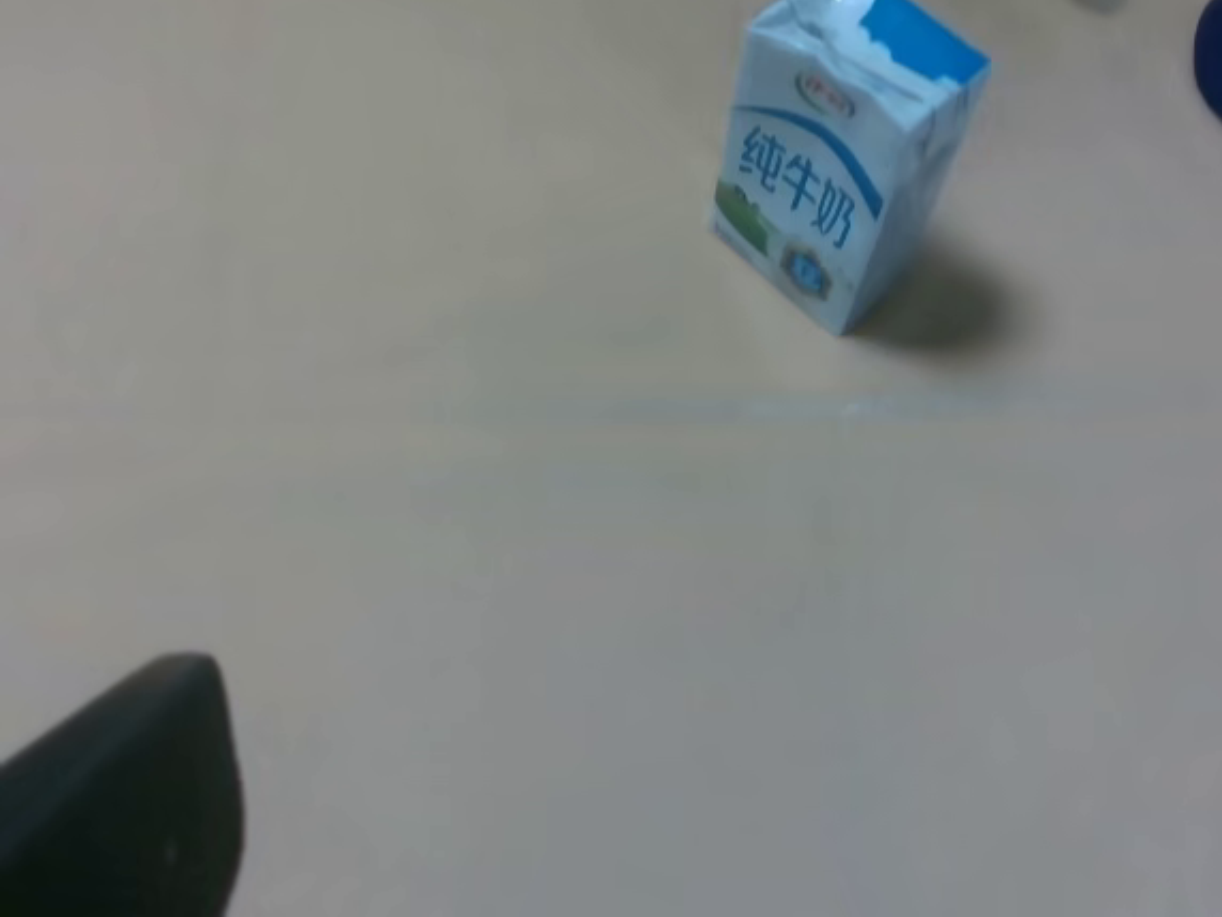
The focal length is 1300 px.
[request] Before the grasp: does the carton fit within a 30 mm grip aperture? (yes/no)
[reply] no
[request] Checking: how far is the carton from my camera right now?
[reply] Close to 385 mm.
